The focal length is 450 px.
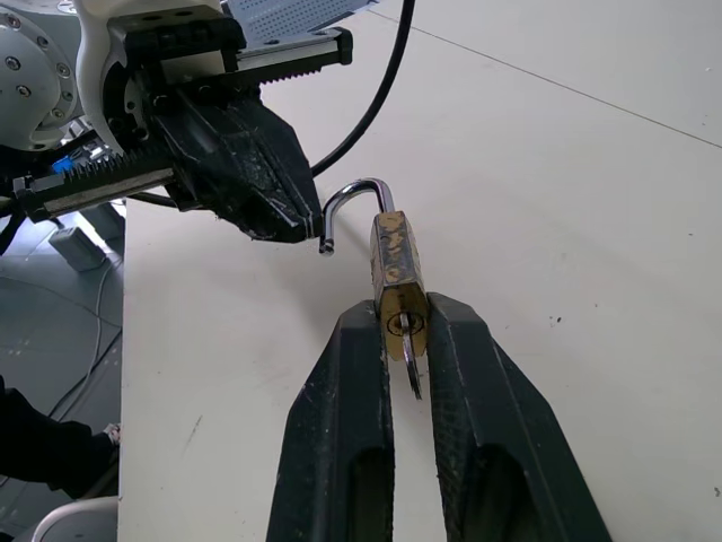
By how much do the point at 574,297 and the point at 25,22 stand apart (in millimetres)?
272

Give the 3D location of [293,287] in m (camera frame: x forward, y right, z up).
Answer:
(0.272, -0.037, -0.010)

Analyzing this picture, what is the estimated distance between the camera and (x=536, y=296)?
222 millimetres

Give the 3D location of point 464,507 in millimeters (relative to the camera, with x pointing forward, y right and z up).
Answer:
(63, 16, -34)

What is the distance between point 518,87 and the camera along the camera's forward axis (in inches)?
14.27

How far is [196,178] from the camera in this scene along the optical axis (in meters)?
0.131

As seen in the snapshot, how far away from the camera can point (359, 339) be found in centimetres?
7.7

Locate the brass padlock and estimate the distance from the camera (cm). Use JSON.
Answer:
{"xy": [397, 272], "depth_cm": 9.5}

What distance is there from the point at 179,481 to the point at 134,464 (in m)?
0.031

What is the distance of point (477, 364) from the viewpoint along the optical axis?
70 mm

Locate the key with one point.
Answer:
(406, 359)

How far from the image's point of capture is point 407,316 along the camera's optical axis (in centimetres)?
9.3

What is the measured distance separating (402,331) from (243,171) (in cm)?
5.6

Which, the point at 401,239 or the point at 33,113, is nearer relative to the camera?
the point at 401,239

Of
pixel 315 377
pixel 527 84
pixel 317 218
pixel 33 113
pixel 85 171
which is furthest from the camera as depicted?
pixel 527 84

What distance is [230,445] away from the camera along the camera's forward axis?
0.214m

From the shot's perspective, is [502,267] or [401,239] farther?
[502,267]

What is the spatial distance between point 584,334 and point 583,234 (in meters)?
0.065

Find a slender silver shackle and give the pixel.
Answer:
(368, 184)

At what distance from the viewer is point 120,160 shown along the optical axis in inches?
5.58
